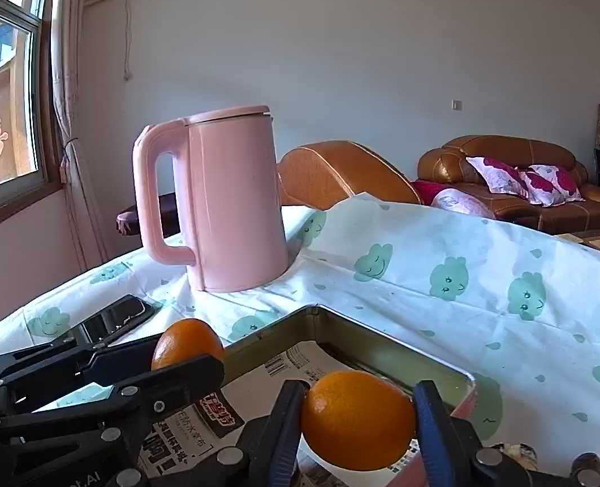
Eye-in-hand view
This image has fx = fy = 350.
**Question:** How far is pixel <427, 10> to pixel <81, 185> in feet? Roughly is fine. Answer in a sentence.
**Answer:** The 3D distance between pixel <427, 10> and pixel <81, 185> comes to 9 ft.

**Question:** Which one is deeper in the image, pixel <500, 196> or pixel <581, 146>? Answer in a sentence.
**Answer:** Comparing how far pixel <581, 146> and pixel <500, 196> are from the camera, the farther is pixel <581, 146>.

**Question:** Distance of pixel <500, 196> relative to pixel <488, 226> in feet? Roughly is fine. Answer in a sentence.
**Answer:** The estimated distance from pixel <500, 196> to pixel <488, 226> is 6 ft.

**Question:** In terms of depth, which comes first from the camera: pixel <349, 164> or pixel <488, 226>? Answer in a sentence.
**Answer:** Of pixel <349, 164> and pixel <488, 226>, the camera is closer to pixel <488, 226>.

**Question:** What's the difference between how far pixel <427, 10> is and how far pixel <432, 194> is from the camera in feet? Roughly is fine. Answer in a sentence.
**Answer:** How much farther pixel <427, 10> is than pixel <432, 194> from the camera: 3 ft.

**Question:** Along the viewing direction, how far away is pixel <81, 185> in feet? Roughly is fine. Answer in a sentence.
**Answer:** Pixel <81, 185> sits 6 ft from the camera.

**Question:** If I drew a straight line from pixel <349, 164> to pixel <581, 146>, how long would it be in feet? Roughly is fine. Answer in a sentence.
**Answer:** The direct distance between pixel <349, 164> and pixel <581, 146> works out to 12 ft.

